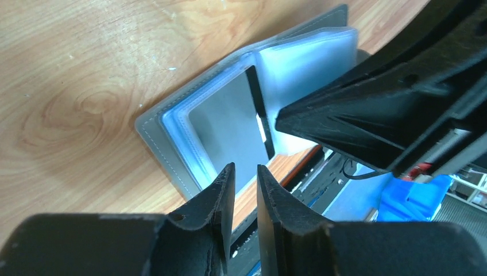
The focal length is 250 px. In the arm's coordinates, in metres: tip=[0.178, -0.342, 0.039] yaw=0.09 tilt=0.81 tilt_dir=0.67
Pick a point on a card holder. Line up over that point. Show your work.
Card holder: pixel (207, 129)
Spot straight below the gripper: (223, 155)
Offset right in the picture: about -0.012 m
Offset up in the picture: about 0.023 m
Picture right, in the arm's axes = (cos(yaw), sin(yaw)) = (cos(0.09), sin(0.09)) = (0.996, 0.090)
Picture up, in the arm's axes = (-sin(yaw), cos(yaw)) = (-0.090, 0.996)
Move = offset right * picture right + offset up * picture up = -0.012 * (0.996, 0.090) + 0.023 * (-0.090, 0.996) = (-0.014, 0.022) m
Target = tip + move = (0.178, -0.342) + (-0.014, 0.022) = (0.164, -0.320) m
Length of the move = sqrt((-0.014)^2 + 0.022^2) = 0.026 m
Already lined up (within 0.02 m)? 0.026 >= 0.02, so no
